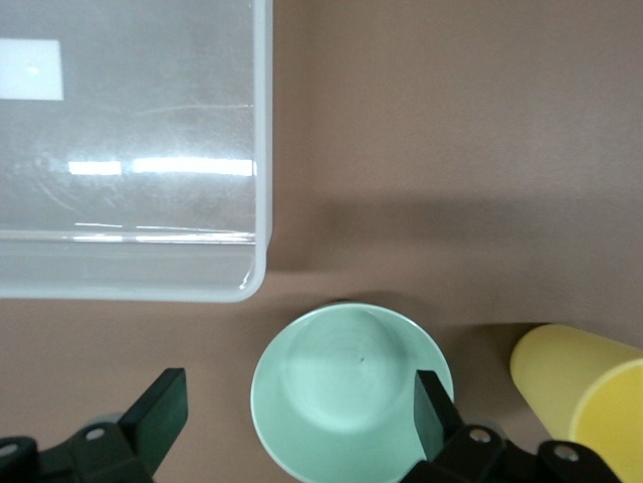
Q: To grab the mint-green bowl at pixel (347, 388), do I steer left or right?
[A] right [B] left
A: [A] right
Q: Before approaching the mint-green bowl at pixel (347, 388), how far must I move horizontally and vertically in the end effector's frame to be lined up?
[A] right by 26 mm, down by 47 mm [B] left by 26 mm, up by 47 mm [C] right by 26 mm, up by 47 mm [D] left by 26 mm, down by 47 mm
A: [A] right by 26 mm, down by 47 mm
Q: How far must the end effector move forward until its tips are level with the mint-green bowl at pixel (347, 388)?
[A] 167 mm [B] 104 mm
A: [B] 104 mm
